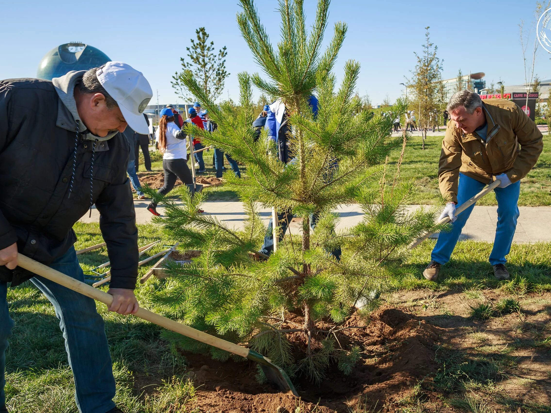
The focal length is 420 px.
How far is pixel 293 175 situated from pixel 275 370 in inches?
48.4

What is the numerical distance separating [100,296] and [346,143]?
160 cm

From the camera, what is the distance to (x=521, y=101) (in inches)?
1205

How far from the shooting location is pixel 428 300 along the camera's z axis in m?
3.89

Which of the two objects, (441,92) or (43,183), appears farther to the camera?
(441,92)

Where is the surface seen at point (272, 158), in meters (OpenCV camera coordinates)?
(-0.02, -0.31, 2.67)

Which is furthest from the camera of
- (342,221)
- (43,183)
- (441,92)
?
(441,92)

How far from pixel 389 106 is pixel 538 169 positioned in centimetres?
934

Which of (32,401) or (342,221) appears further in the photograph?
(342,221)

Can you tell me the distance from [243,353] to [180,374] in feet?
2.01

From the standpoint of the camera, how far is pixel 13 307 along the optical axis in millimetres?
4030

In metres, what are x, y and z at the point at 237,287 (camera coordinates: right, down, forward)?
(-0.24, 0.50, 2.61)

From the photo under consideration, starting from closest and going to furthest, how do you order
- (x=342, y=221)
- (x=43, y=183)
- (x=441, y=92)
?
(x=43, y=183), (x=342, y=221), (x=441, y=92)

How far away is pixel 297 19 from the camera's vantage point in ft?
8.04

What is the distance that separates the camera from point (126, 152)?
2397 millimetres

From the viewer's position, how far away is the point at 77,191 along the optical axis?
2.19m

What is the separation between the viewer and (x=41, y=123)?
205cm

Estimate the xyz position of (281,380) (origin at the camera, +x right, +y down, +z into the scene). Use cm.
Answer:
(4, 109, 262)

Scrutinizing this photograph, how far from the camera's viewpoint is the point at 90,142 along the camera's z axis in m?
2.20

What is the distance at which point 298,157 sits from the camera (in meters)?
2.70

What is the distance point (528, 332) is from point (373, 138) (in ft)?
6.71

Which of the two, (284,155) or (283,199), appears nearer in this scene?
(283,199)

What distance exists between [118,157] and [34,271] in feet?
2.34
